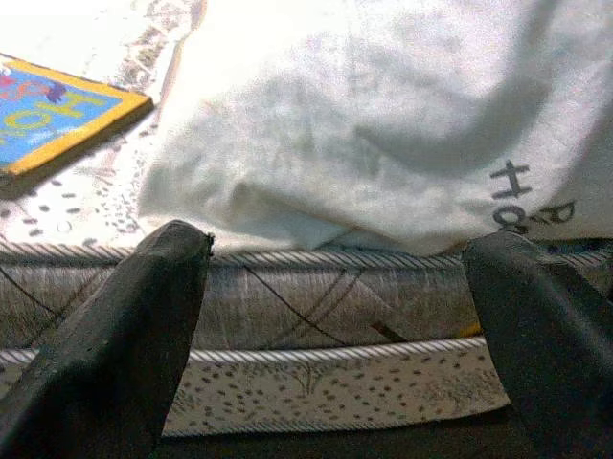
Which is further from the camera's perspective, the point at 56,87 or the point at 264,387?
the point at 56,87

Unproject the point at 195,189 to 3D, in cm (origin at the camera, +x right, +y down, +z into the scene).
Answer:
(-6.1, -2.1, 21.8)

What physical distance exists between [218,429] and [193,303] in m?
0.285

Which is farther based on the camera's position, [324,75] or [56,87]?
[56,87]

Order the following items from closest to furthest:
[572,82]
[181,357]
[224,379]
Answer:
[181,357] < [572,82] < [224,379]

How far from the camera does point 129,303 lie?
63 mm

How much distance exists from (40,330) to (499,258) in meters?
0.251

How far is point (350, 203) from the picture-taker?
201 mm

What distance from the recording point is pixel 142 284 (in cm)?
6.7

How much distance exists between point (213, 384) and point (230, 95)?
19.1 centimetres

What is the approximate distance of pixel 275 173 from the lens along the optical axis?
20.3 centimetres

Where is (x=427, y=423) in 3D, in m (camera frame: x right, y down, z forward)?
(0.110, 0.178, 0.356)

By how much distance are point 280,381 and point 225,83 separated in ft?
0.635

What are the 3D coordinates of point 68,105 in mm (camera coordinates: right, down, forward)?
(-212, -109, 348)

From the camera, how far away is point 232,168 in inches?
8.19

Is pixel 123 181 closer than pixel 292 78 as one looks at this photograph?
No

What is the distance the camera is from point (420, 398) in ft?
1.016

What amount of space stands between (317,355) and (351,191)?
11.2 centimetres

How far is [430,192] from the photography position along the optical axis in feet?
0.644

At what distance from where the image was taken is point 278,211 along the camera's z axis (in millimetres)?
215

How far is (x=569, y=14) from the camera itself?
167 millimetres

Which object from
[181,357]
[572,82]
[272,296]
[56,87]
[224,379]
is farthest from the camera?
[56,87]

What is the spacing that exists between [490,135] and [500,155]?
1.2 centimetres
